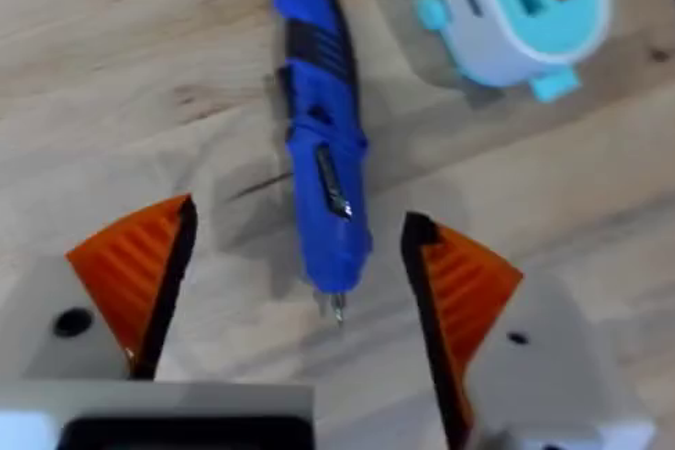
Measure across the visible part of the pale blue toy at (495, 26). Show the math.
Actual size ≈ 10.5 cm
Edges: (425, 26), (607, 26)
Size in the image = 607 - 425 = 182 px
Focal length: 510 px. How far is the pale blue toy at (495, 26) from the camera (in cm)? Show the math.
Depth = focal length · actual size / size in the image = 510 · 10.5 / 182 = 29.4 cm
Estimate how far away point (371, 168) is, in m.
0.363
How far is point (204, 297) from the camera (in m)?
0.355
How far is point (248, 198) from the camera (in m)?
0.357
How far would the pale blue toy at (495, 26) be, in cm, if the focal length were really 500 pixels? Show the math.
Depth = focal length · actual size / size in the image = 500 · 10.5 / 182 = 28.8 cm
